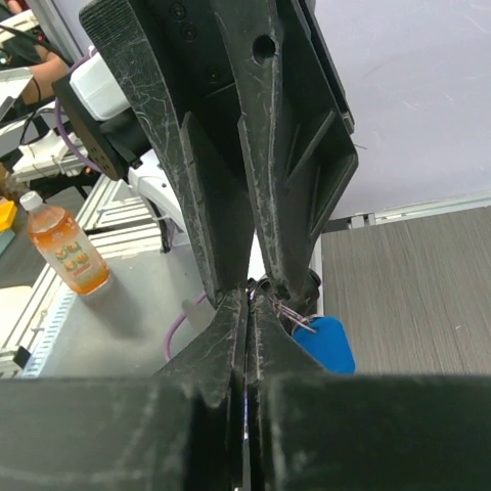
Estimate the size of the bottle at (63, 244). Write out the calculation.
Physical size ~ 20.3 cm
Opposite edges: (25, 193), (96, 289)
Size in pixels = sqrt((96 - 25)**2 + (289 - 193)**2) = 119 px
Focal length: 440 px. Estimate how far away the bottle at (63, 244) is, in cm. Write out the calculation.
Depth = focal length * physical size / size in pixels = 440 * 20.3 / 119 = 75.1 cm
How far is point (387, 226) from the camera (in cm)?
72.1
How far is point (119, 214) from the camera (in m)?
1.003
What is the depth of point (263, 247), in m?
0.143
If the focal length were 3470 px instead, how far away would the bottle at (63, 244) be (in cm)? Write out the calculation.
Depth = focal length * physical size / size in pixels = 3470 * 20.3 / 119 = 591.9 cm
